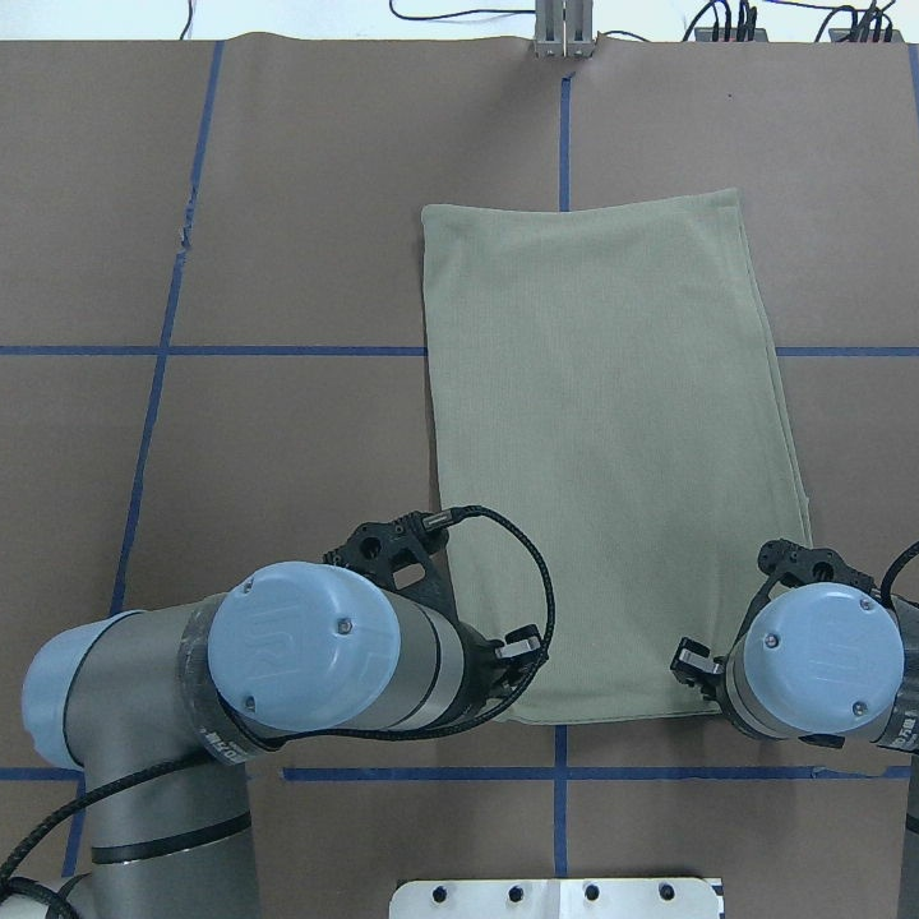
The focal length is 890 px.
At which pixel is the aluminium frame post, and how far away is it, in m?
(563, 28), 0.991 m
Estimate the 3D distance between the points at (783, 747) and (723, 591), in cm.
14.2
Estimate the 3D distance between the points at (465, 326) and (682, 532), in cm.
30.1
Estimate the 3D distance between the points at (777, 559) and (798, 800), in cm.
24.7
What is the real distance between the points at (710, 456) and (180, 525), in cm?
50.0
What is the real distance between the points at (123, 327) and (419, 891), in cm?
61.2
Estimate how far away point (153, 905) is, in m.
0.418
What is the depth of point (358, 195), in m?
0.969
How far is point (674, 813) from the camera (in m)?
0.748
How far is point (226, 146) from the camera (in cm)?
97.9
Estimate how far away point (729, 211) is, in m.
0.949
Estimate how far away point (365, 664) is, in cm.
41.4
